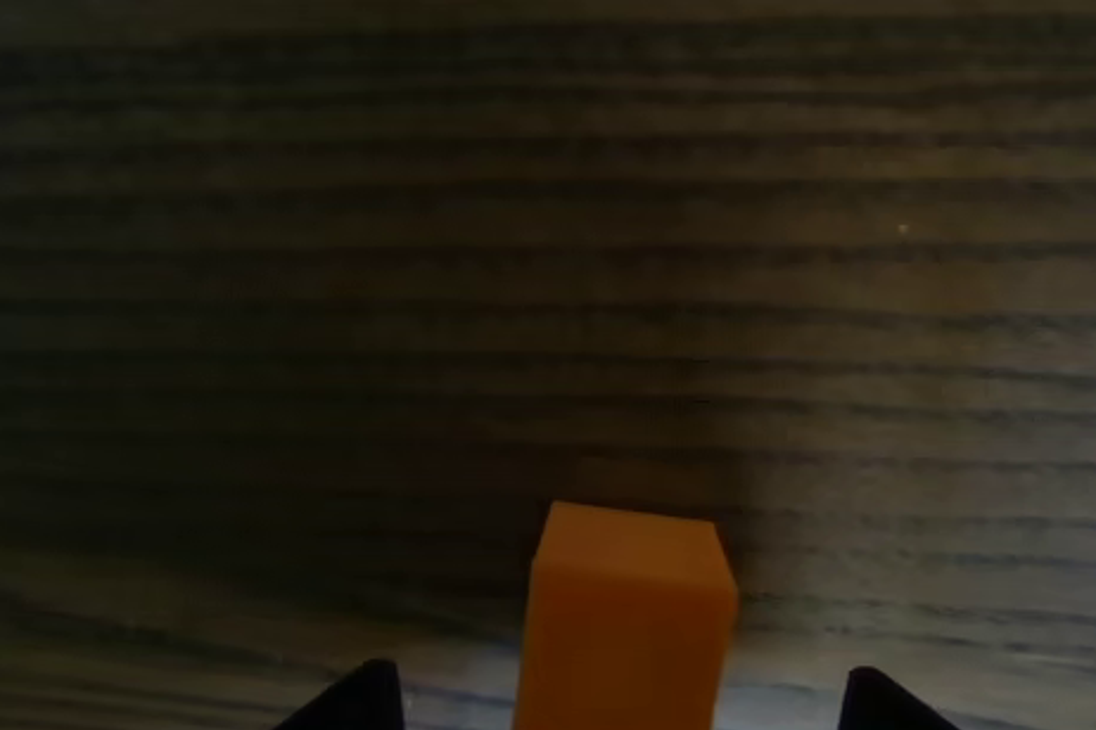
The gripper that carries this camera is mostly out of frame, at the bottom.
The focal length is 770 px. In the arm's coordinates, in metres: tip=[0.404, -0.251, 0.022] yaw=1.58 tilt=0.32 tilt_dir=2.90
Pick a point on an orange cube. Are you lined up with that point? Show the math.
Orange cube: pixel (632, 588)
Spot straight below the gripper: (613, 709)
Offset right in the picture ≈ 0.002 m
Offset up in the picture ≈ 0.016 m
Picture right, in the arm's axes = (cos(yaw), sin(yaw)) = (cos(1.58), sin(1.58)) = (-0.009, 1.000)
Picture up, in the arm's axes = (-sin(yaw), cos(yaw)) = (-1.000, -0.009)
Move = offset right × picture right + offset up × picture up = 0.002 × (-0.009, 1.000) + 0.016 × (-1.000, -0.009) = (-0.016, 0.002) m
Target = tip + move = (0.404, -0.251) + (-0.016, 0.002) = (0.388, -0.249) m
Length of the move = √((-0.016)² + 0.002²) = 0.016 m
Lined up (within 0.02 m)? 0.016 < 0.02, so yes
